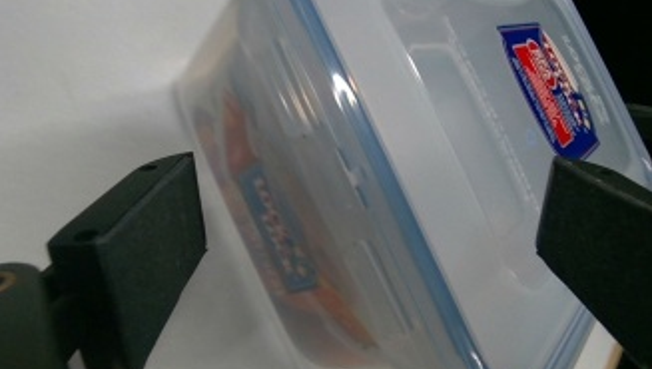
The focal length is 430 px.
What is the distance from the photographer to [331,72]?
8.3 centimetres

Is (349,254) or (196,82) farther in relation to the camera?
(196,82)

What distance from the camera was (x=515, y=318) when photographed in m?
0.096

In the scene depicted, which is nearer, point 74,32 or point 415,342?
point 415,342

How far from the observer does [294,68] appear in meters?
0.087

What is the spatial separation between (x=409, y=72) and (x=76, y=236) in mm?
74

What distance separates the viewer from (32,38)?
11.8cm

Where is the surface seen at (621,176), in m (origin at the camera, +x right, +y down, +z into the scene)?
(0.059, -0.002, 0.084)

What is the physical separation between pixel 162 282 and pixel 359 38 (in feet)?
0.208

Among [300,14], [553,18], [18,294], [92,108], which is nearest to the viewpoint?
[18,294]

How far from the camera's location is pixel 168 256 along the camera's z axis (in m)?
0.087

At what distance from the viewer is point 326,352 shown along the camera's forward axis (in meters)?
0.123

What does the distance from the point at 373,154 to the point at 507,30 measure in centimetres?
8.8

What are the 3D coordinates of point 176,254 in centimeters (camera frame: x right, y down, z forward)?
(-3.1, 1.5, 9.1)

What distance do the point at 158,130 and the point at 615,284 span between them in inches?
4.77

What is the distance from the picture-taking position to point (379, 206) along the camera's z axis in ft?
0.272

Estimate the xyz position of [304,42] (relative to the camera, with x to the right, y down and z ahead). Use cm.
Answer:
(-0.4, -2.8, 8.5)

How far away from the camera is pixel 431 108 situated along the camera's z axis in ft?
0.330

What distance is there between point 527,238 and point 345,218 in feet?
0.144

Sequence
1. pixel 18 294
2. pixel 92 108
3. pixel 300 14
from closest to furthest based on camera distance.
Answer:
pixel 18 294 < pixel 300 14 < pixel 92 108

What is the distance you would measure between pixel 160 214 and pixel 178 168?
1.3 centimetres

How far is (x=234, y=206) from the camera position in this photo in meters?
0.130
